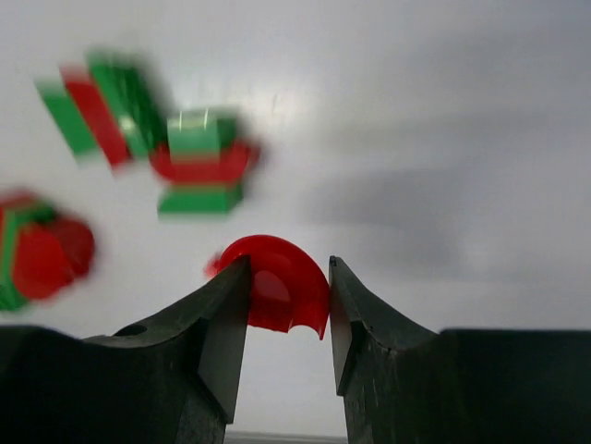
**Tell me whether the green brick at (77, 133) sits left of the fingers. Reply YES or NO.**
YES

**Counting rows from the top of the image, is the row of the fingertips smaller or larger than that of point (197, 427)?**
Smaller

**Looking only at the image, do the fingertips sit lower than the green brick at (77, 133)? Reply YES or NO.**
YES

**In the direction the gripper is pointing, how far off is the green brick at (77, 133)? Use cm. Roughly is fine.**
Approximately 10 centimetres

